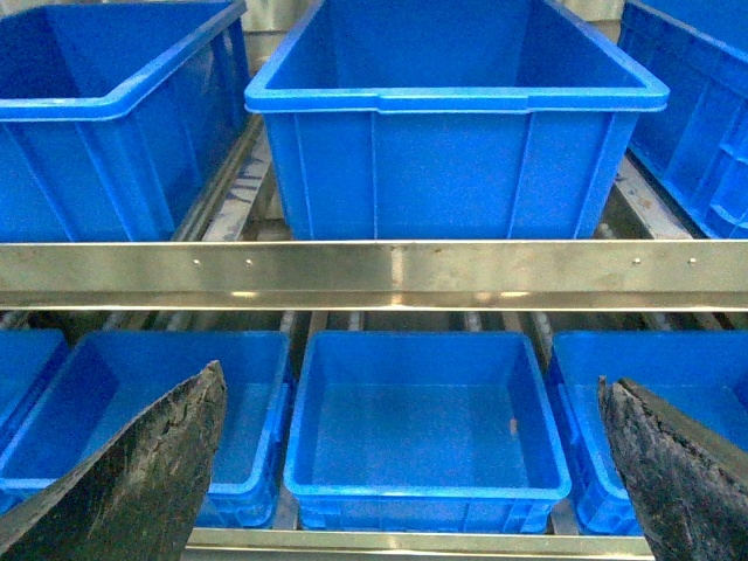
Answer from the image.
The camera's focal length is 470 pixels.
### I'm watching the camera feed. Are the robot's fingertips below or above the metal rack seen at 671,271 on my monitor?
below

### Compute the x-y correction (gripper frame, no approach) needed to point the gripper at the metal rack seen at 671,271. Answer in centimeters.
26.9 right and 13.7 down

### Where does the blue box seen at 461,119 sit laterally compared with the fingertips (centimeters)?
6.5 right

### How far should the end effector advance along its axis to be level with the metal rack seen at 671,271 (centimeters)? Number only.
30.7

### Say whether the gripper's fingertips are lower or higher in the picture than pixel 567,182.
lower

